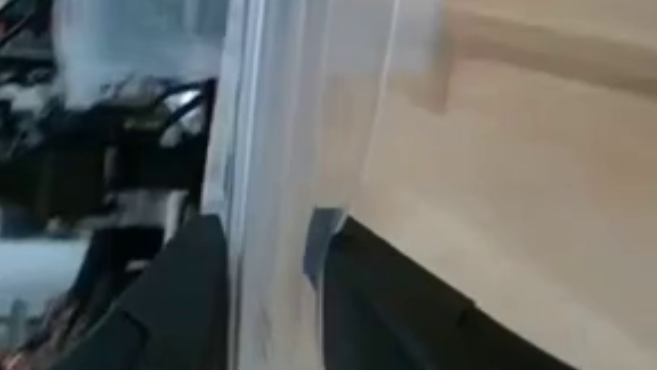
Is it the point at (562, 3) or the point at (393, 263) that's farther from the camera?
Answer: The point at (562, 3).
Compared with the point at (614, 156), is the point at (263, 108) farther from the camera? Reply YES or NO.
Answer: NO.
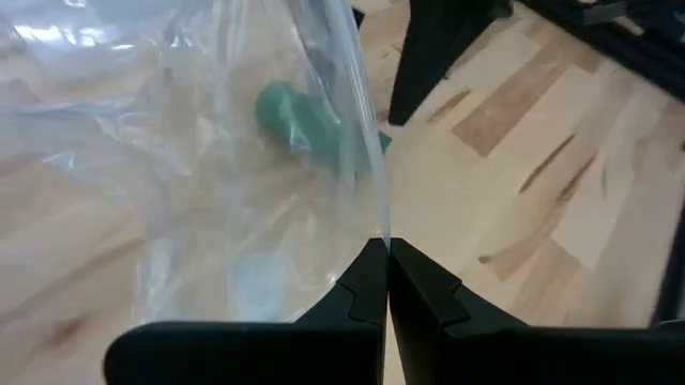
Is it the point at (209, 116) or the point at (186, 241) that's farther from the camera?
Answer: The point at (209, 116).
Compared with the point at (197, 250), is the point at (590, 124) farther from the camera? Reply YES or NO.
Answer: YES.
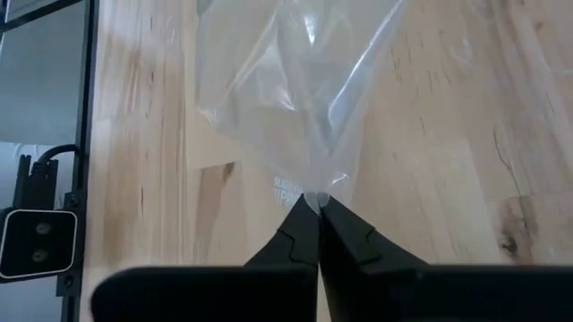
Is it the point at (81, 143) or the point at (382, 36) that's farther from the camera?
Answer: The point at (81, 143).
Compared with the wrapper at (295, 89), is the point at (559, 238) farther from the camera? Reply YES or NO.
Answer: NO.
